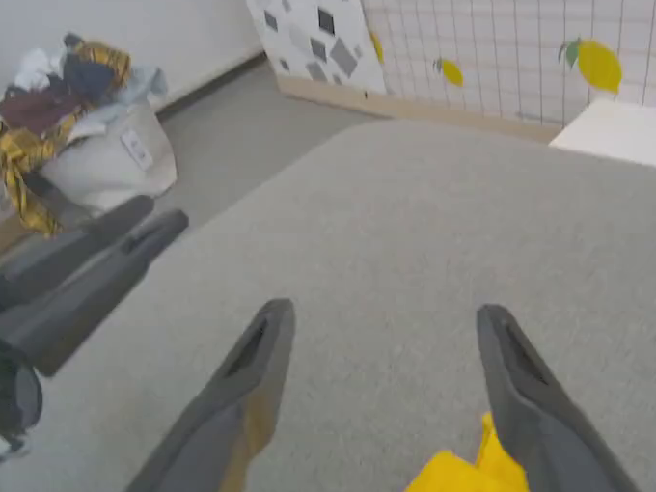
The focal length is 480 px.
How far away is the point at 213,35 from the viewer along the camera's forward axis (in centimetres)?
199.0

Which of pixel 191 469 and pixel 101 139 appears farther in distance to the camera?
pixel 101 139

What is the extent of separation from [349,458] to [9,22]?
6.245 ft

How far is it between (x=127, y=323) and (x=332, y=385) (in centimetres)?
21.1

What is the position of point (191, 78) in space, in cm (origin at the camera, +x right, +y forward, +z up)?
(-54.4, 200.1, 67.4)

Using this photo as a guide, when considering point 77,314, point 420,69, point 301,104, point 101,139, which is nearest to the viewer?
point 77,314

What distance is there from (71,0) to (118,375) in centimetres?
176.2

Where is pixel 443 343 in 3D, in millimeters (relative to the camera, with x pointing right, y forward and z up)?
(69, 276, -58)

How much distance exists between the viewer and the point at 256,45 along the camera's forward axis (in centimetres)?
211.0

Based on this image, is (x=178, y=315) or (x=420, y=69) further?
(x=420, y=69)

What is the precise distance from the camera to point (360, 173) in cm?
46.9

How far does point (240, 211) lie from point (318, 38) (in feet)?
3.543

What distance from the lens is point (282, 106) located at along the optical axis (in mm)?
1781

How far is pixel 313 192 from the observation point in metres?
0.469

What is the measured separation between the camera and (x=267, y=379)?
8.6cm

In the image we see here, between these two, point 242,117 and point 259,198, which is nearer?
point 259,198

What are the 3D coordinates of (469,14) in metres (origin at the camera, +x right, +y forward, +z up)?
(0.291, 0.973, 0.473)

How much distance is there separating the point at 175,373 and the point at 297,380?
10.0cm

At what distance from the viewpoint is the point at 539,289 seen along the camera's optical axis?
0.284 metres

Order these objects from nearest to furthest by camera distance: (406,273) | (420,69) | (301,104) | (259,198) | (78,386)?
1. (406,273)
2. (78,386)
3. (259,198)
4. (420,69)
5. (301,104)

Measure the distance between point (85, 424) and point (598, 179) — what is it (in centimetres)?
41.7

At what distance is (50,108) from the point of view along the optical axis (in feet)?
4.294

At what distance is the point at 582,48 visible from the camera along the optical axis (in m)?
0.831
